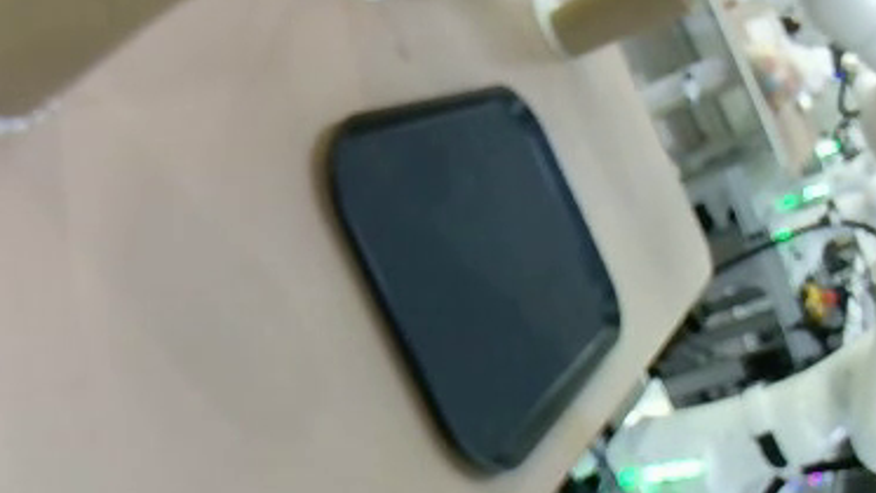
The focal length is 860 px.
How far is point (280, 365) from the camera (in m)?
0.45
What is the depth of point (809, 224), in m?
2.46
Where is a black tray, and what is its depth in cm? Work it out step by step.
Location: (454, 205)
Edges: (409, 107), (554, 418)
Span in the image = √((554 - 409)² + (418 - 107)²) = 343 px
Physical span ≈ 26.4 cm
Distance from the camera = focal length × physical span / span in the image = 860 × 26.4 / 343 = 66.2 cm
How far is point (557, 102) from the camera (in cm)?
89.7
